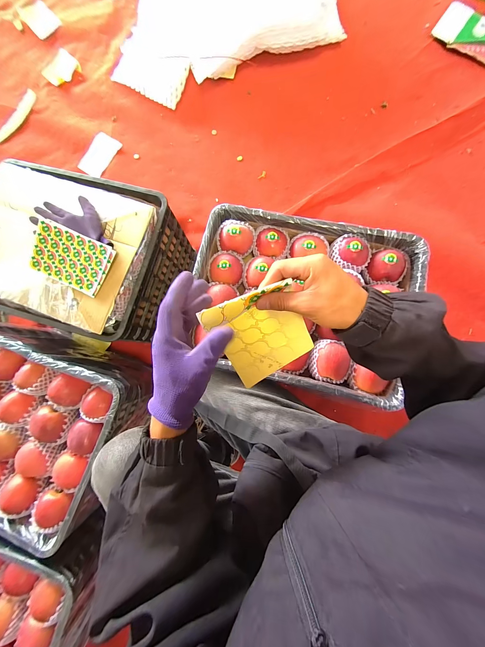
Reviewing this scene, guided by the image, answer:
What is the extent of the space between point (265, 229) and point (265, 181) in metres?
0.440

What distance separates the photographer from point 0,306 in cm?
57.1

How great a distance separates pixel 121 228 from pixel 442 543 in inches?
27.47

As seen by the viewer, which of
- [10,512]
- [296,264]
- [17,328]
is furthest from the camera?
[17,328]

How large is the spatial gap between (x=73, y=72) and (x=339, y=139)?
1.175 metres

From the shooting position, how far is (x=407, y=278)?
53.7 centimetres

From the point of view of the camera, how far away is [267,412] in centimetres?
46.7

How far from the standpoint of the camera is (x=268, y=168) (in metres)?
0.890

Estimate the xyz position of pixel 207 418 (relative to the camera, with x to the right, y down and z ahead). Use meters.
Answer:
(-0.079, 0.210, 0.519)

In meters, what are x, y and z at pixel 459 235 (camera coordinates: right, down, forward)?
(0.741, -0.299, 0.797)

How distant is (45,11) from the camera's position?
106.3 cm

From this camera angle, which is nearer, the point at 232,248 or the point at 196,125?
the point at 232,248

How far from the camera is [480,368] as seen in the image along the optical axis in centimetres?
24.6

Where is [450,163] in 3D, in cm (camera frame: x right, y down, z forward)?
(76.7, -58.7, 86.0)

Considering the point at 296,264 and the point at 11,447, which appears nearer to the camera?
the point at 296,264

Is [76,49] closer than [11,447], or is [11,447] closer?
[11,447]

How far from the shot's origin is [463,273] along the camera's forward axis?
0.759 meters

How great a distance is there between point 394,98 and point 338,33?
33.0 cm

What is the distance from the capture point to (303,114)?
35.57 inches

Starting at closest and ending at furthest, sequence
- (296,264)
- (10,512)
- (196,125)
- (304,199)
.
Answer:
(296,264) < (10,512) < (304,199) < (196,125)

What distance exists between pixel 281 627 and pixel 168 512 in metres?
0.138

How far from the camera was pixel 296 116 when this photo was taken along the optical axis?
0.906 meters

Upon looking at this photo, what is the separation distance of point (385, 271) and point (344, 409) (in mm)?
440
